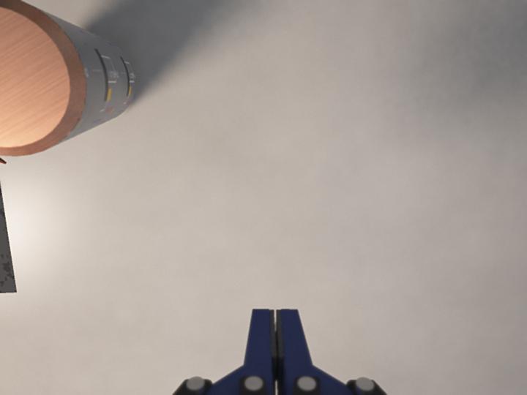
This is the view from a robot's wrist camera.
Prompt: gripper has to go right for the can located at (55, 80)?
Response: nope

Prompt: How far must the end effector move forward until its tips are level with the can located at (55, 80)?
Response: About 2.0 centimetres, forward only.

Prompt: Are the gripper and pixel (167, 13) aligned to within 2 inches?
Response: nope

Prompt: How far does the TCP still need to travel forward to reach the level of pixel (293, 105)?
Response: 16.9 centimetres ahead.

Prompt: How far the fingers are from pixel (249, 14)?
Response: I estimate 20.7 centimetres.

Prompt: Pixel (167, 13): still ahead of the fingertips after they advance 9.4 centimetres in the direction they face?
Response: yep

